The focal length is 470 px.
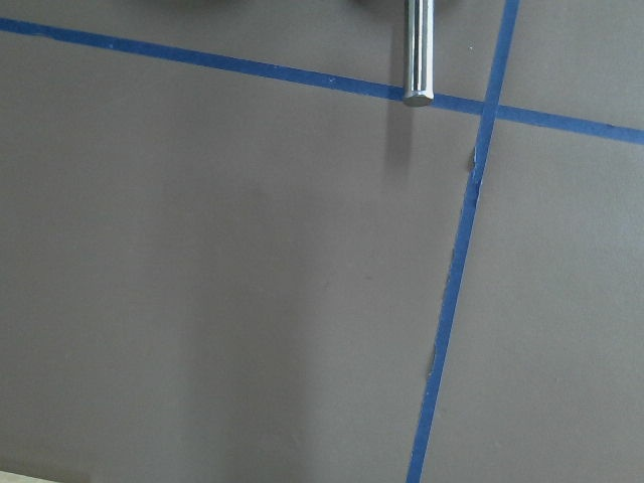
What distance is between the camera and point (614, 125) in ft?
1.105

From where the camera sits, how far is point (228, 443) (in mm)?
359

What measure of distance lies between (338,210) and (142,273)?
158mm

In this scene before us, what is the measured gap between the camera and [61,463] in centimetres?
36.5

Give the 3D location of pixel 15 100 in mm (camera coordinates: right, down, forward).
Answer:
(-238, -108, 358)

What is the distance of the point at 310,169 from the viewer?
34.9cm

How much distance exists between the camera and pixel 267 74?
13.68 inches

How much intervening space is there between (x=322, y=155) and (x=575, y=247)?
19.8 cm

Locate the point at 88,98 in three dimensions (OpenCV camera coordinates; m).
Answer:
(-0.180, -0.108, 0.355)

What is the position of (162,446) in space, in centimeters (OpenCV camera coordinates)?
(-12.5, 16.0, 36.1)

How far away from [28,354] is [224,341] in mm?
156

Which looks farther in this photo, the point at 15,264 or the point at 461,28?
the point at 15,264

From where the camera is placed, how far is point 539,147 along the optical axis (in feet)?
1.115

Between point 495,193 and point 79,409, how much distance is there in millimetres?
359

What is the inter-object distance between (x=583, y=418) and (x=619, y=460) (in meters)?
0.042

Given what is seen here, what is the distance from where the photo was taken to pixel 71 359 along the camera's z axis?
14.26 inches

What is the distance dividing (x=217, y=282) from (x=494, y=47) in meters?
0.268

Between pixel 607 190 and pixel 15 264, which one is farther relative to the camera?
pixel 15 264

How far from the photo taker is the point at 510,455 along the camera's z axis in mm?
348

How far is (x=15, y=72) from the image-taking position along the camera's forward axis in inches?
14.06
